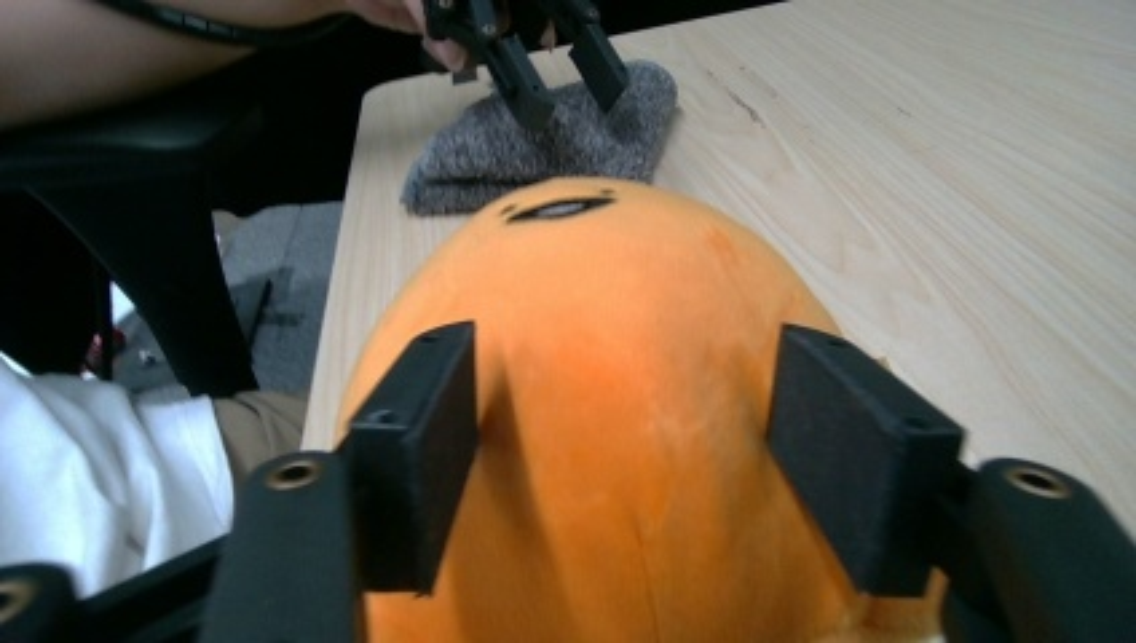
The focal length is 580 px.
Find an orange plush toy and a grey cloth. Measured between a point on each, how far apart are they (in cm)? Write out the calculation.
Orange plush toy: at (636, 537), depth: about 8.5 cm
Grey cloth: at (486, 156), depth: about 30.7 cm
Offset across the image: about 13.0 cm
Depth offset = 30.7 - 8.5 = 22.2 cm
Total distance = sqrt(offset across the image^2 + depth offset^2) = sqrt(13.0^2 + 22.2^2) = 25.7 cm
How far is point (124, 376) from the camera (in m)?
1.239
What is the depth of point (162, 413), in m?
0.346
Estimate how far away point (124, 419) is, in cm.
32.7
